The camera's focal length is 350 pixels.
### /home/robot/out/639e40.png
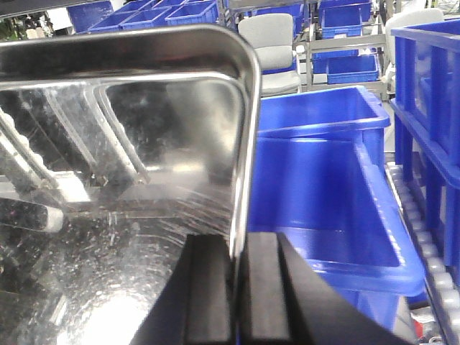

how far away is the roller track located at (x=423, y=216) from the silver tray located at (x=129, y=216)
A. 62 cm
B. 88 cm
A.
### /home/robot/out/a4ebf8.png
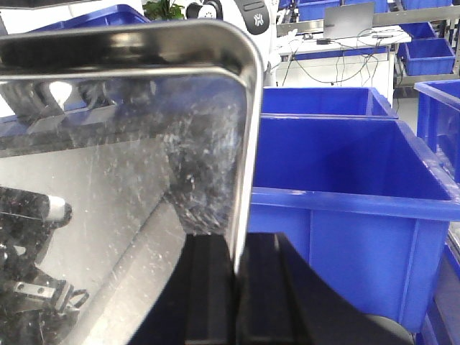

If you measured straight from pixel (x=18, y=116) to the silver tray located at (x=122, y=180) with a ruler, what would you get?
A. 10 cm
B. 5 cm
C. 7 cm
C.
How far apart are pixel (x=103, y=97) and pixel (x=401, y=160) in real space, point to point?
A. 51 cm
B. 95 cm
A.
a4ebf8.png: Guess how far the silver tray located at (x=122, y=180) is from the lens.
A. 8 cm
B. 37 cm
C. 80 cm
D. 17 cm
D.
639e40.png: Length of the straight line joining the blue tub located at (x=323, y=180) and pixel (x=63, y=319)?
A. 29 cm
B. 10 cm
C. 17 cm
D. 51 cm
D.
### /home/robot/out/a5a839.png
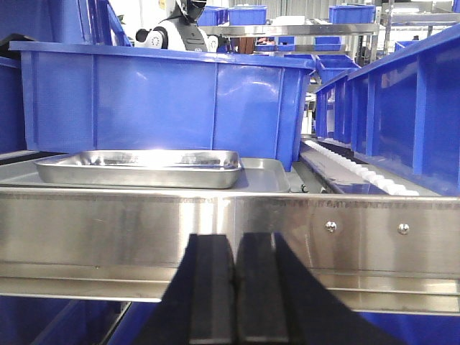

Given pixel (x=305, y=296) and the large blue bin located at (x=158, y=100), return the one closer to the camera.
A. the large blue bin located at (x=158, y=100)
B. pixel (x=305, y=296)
B.
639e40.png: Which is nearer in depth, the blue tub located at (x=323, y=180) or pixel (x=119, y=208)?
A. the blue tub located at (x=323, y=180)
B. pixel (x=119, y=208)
B.
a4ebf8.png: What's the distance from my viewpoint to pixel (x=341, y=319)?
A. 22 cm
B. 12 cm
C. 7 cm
C.
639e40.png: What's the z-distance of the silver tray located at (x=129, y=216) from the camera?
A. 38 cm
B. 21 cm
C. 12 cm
B.
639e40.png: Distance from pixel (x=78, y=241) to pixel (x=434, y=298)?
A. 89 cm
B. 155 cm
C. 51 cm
C.
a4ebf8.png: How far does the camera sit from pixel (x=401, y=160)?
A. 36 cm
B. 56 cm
B.
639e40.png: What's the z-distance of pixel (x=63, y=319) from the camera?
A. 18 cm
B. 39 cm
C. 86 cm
A.
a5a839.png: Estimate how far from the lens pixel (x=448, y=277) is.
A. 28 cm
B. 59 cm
A.
